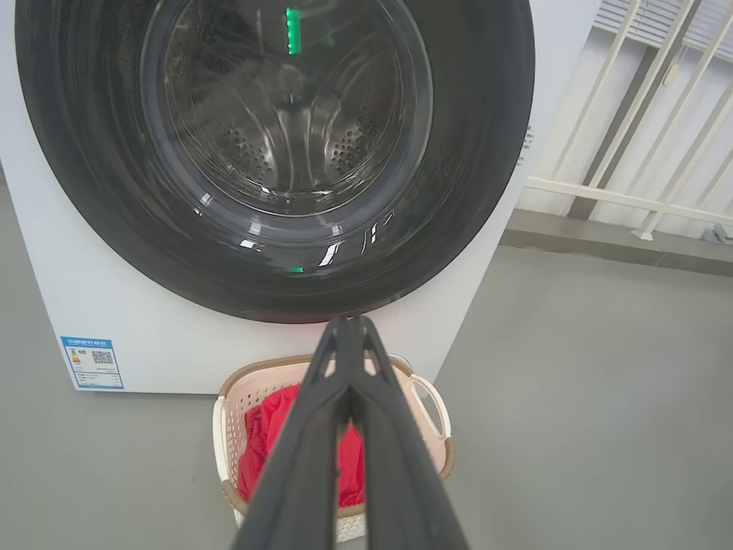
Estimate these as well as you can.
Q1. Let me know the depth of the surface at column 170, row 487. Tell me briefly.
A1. Approximately 0.487 meters.

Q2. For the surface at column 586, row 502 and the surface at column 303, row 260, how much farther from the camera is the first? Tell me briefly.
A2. 0.141 meters behind.

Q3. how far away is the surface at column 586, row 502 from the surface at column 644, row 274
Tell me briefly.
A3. Best guess: 1.174 meters.

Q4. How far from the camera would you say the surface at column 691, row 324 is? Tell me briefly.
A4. Looks like 1.175 meters.

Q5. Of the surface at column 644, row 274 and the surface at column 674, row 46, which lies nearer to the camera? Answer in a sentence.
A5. The closer one is the surface at column 674, row 46.

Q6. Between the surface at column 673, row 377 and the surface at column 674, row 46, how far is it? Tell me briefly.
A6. Straight line: 1.069 meters.

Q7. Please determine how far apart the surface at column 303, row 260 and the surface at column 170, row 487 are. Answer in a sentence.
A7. They're about 0.359 meters apart.

